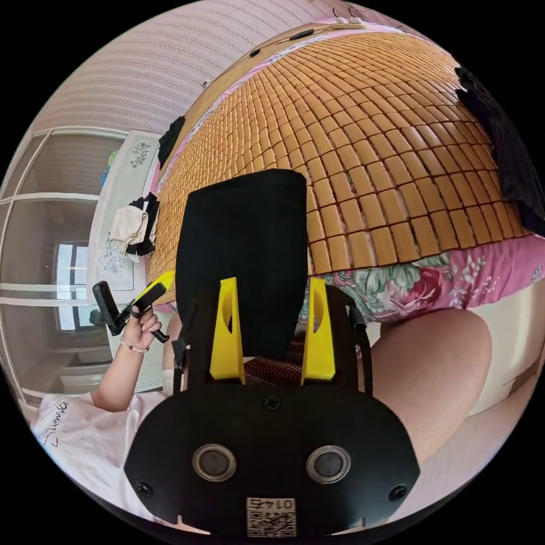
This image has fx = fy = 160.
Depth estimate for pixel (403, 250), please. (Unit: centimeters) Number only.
11.4
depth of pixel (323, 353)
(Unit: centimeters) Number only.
6.6
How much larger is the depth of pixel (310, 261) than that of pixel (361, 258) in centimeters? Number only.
3.4
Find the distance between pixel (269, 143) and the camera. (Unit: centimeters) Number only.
21.2
